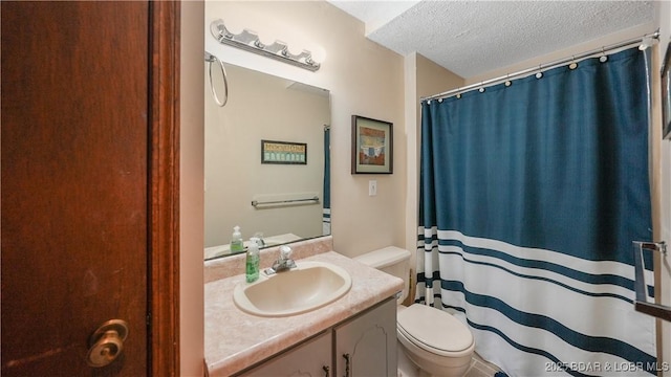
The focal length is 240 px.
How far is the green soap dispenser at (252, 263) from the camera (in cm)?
100.8
